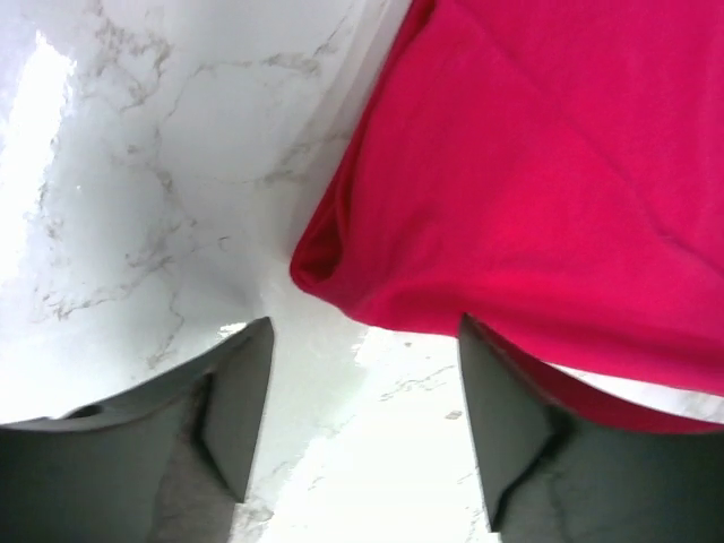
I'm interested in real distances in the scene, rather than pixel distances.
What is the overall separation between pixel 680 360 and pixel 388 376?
0.748 ft

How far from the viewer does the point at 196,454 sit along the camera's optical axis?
83 mm

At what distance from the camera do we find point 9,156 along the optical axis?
110 mm

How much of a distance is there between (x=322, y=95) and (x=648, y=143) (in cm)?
16.0

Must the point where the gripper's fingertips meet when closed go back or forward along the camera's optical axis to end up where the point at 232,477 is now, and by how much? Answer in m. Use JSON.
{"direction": "back", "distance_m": 0.045}

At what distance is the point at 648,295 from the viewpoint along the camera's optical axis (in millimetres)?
252

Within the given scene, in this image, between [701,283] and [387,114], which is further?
[701,283]

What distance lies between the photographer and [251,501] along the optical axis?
19.1 cm

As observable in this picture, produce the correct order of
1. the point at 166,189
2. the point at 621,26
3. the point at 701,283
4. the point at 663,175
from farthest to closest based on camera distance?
1. the point at 701,283
2. the point at 663,175
3. the point at 621,26
4. the point at 166,189

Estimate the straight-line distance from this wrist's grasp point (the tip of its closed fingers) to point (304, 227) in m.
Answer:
0.04

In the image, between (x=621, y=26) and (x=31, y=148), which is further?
(x=621, y=26)

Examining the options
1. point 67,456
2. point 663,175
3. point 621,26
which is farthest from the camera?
point 663,175

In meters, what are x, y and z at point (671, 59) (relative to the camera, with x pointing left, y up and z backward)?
(-0.131, 0.093, -0.190)

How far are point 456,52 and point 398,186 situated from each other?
0.05m

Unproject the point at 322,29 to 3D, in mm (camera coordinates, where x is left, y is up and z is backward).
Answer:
(13, 71, -129)

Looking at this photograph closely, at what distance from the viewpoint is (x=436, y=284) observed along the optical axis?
18.3cm

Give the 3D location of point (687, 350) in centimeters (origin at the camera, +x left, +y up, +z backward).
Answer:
(-21.6, -5.2, -29.7)

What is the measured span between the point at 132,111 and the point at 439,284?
0.406 feet

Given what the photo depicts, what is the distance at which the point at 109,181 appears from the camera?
12.1cm

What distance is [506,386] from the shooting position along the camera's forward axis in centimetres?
9.7

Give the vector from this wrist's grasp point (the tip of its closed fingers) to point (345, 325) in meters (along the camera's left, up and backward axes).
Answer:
(0.007, -0.002, -0.025)

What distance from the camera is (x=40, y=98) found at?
108 mm

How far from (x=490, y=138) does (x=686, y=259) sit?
168 millimetres

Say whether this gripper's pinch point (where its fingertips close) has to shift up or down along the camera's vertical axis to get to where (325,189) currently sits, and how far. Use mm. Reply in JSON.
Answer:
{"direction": "up", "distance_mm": 47}

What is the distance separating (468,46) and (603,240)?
4.85 inches

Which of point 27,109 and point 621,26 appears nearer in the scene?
point 27,109

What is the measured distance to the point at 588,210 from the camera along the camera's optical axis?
0.672 ft
